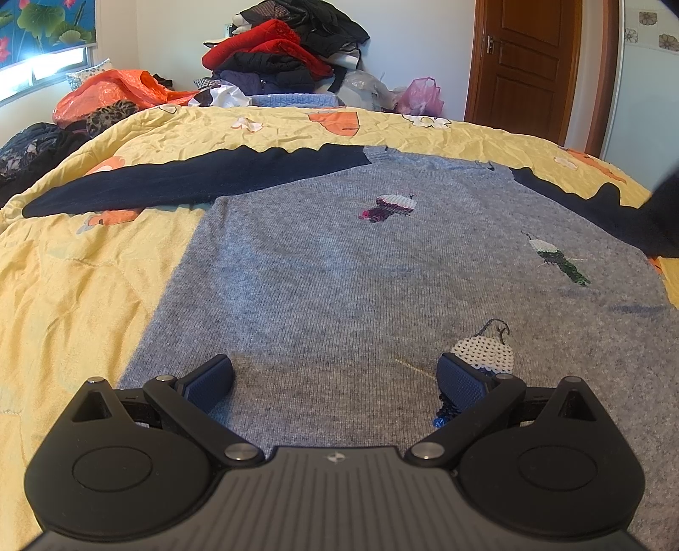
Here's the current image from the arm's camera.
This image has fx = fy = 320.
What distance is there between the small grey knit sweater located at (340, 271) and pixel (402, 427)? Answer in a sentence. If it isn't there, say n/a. distance from the small grey knit sweater located at (340, 271) to pixel (402, 427) is roughly 10.4 cm
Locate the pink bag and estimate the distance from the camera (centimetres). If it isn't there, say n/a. (420, 96), 168.1 cm
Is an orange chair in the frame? no
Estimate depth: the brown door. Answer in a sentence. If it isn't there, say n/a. The camera's distance to the brown door comes out to 157.1 cm.
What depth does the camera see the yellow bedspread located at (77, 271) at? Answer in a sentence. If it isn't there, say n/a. The camera sees the yellow bedspread located at (77, 271) at a depth of 18.9 cm.
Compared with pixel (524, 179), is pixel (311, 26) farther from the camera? yes
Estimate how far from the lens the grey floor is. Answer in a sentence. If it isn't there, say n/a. n/a
